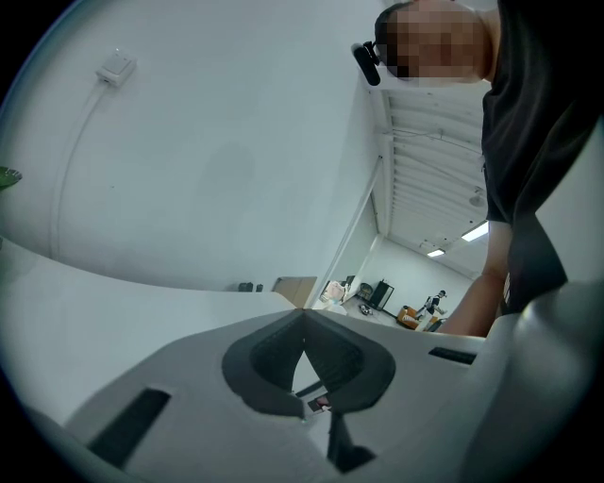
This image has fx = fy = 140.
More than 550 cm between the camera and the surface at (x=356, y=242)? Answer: no
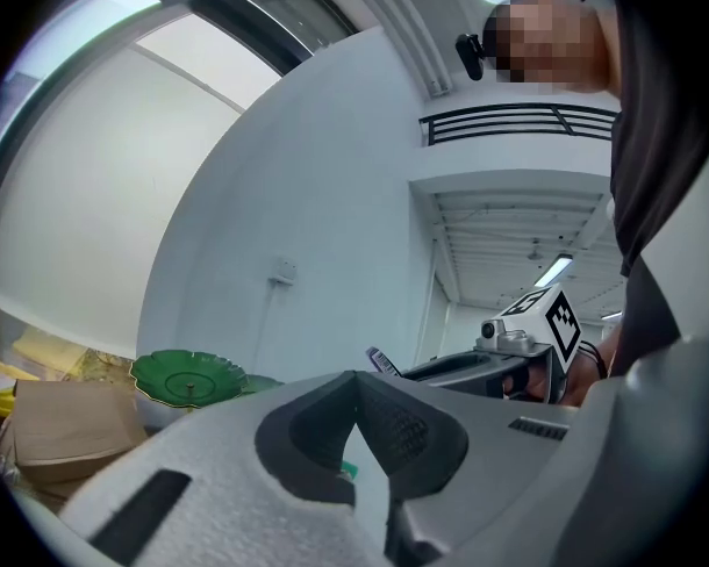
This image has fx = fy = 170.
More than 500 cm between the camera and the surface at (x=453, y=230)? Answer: no
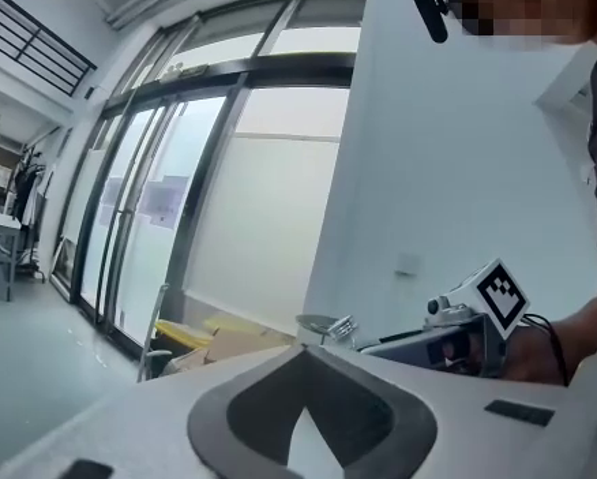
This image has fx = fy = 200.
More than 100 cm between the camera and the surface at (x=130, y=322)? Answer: yes
